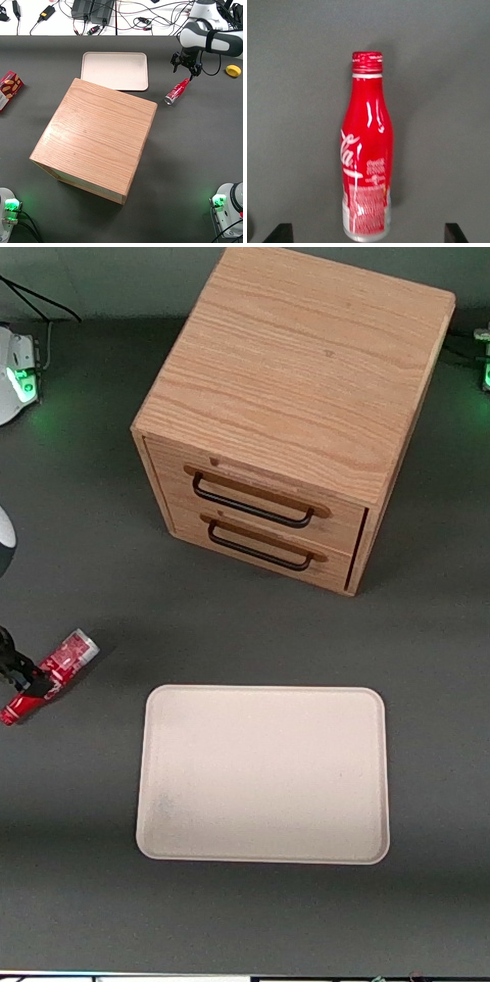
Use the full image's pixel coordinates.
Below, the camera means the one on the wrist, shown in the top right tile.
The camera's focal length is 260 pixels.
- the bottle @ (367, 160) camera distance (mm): 237
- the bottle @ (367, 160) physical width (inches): 2.0
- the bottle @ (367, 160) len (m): 0.184
